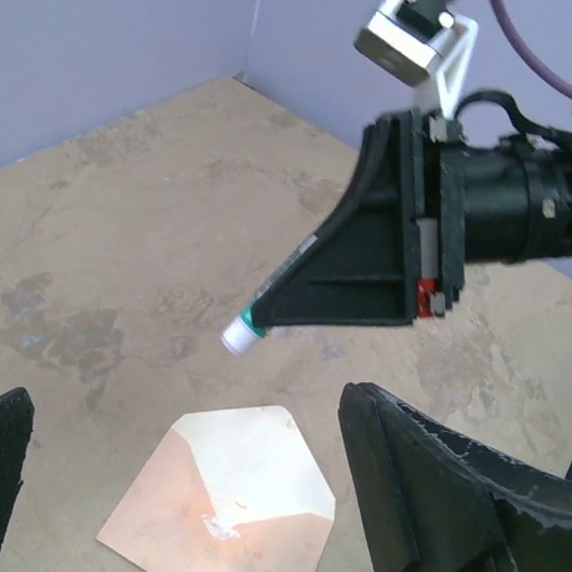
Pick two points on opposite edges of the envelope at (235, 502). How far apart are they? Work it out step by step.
True size ≈ 15.9 cm
Edge pixels: (155, 451), (319, 556)
Apparent size = sqrt((319 - 155)^2 + (556 - 451)^2) = 195 px
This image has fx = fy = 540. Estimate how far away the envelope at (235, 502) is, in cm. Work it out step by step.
Depth = focal length * true size / apparent size = 540 * 15.9 / 195 = 44.0 cm
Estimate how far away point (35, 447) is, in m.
0.448
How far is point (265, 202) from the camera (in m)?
0.709
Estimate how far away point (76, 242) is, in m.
0.606
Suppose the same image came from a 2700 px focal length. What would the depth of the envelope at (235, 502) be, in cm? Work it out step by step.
Depth = focal length * true size / apparent size = 2700 * 15.9 / 195 = 220.2 cm
